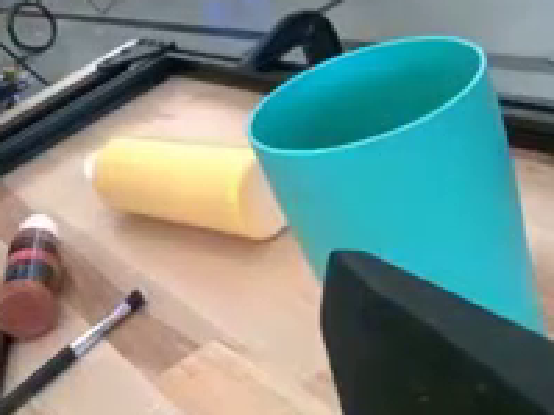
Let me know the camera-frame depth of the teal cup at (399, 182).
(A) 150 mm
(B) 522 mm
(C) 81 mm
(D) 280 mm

(D) 280 mm

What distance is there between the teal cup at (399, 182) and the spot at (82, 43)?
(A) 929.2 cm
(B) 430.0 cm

(B) 430.0 cm

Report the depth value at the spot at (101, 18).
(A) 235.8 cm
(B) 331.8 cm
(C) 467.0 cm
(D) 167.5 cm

(C) 467.0 cm

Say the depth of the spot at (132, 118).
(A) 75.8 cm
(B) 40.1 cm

(A) 75.8 cm

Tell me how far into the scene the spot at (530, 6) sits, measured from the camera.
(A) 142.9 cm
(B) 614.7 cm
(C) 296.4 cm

(C) 296.4 cm

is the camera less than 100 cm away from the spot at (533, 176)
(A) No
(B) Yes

(B) Yes

